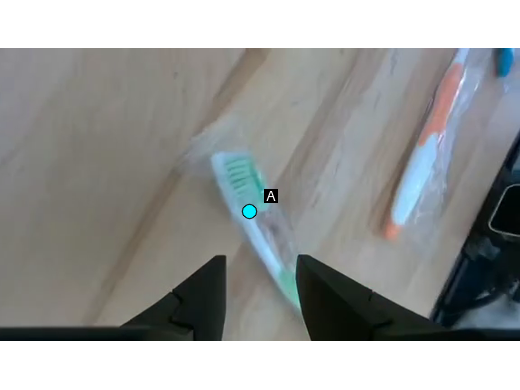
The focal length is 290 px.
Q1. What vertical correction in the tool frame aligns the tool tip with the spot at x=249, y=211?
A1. Up: 0.8 cm.

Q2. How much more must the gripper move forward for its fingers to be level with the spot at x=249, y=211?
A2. 3.7 cm.

